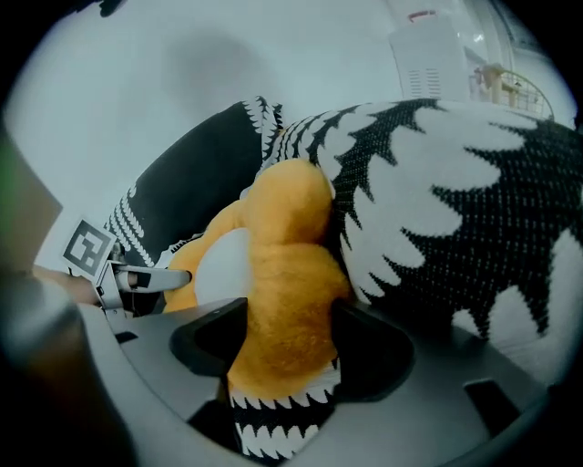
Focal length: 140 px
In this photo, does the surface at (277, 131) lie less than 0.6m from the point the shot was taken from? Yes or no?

Yes

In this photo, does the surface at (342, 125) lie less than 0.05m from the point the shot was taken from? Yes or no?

No

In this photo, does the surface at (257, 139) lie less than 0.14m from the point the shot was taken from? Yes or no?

No

